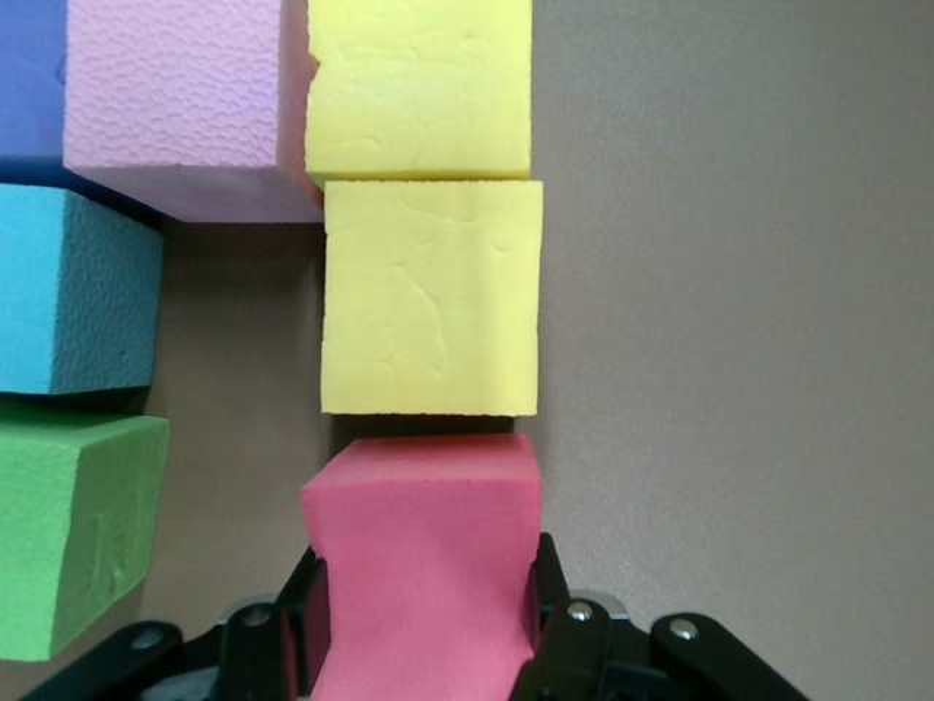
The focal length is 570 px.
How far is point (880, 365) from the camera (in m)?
0.21
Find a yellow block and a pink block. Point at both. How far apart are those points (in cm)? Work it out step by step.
Yellow block: at (432, 262), depth ≈ 15.3 cm
Pink block: at (423, 525), depth ≈ 13.6 cm
Gap across the image ≈ 6.6 cm
Depth gap = 15.3 - 13.6 = 1.7 cm
Total distance = √(gap across the image² + depth gap²) = √(6.6² + 1.7²) = 6.8 cm
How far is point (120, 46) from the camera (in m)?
0.15
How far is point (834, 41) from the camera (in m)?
0.21
